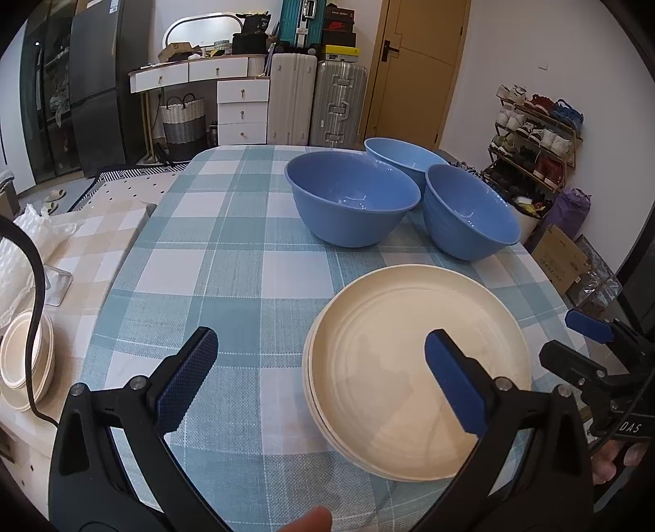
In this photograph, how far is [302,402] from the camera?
0.209m

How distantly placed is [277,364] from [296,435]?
0.253ft

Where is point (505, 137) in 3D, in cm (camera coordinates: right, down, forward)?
(167.0, -106.8, 162.2)

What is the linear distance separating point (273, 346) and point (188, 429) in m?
0.129

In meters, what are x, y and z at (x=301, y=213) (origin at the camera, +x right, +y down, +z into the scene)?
(-0.028, -0.059, 0.354)

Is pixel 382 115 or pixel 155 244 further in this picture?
pixel 382 115

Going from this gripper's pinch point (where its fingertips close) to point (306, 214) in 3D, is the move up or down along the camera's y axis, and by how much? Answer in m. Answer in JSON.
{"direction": "up", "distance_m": 0.091}

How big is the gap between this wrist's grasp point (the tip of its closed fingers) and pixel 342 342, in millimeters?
130

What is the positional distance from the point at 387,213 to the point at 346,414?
0.730 feet

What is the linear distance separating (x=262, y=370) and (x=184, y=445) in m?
0.116

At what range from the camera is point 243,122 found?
6.010 ft

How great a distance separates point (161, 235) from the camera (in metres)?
0.357

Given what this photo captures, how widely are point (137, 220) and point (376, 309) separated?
632 millimetres

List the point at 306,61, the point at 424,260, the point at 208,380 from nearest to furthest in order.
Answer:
the point at 208,380
the point at 424,260
the point at 306,61

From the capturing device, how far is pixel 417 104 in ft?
8.002

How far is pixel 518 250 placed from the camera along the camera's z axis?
0.466 m

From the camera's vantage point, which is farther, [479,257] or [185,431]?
[479,257]

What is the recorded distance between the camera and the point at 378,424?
18.3 cm

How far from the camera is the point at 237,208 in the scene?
0.438m

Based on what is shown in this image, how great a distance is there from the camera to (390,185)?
408 mm

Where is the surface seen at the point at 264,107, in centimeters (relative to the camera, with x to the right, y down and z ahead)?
(-46.9, -121.9, 176.8)

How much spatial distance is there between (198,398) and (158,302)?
138mm

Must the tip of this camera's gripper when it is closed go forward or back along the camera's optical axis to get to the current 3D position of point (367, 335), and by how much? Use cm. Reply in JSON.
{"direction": "forward", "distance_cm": 12.7}

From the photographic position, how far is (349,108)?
187.1 centimetres

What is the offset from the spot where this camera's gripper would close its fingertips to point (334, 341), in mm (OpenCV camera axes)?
(13, 52, 113)

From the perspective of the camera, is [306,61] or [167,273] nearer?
[167,273]

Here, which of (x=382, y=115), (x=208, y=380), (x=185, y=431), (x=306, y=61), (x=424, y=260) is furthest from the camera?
(x=382, y=115)
